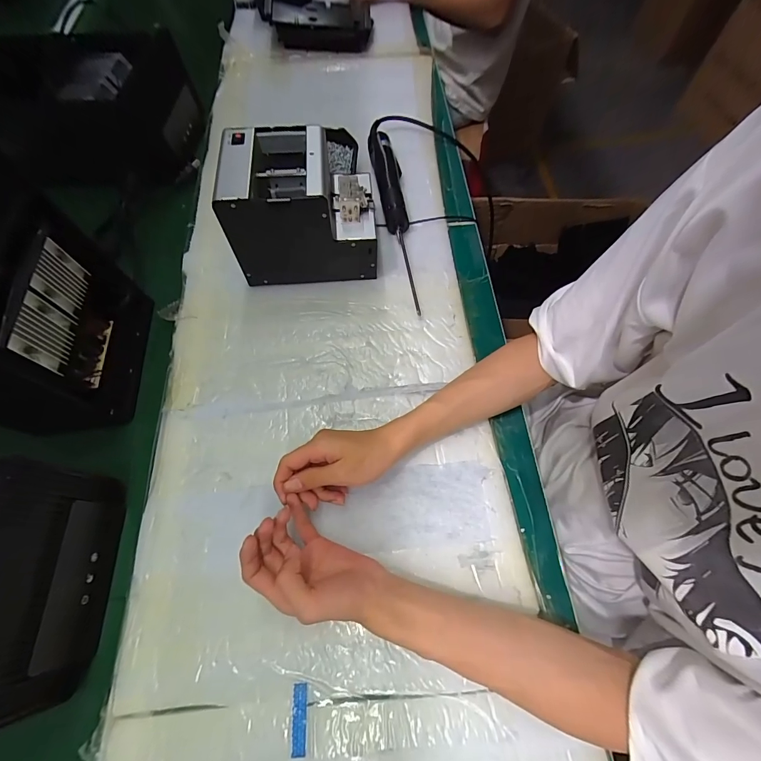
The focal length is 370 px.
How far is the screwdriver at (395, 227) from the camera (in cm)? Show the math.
Edge pixels: (374, 122), (420, 316)
Actual size across the view ≈ 30.2 cm
Apparent size = sqrt((420 - 374)^2 + (316 - 122)^2) = 199 px
Depth = focal length * actual size / apparent size = 370 * 30.2 / 199 = 56.2 cm
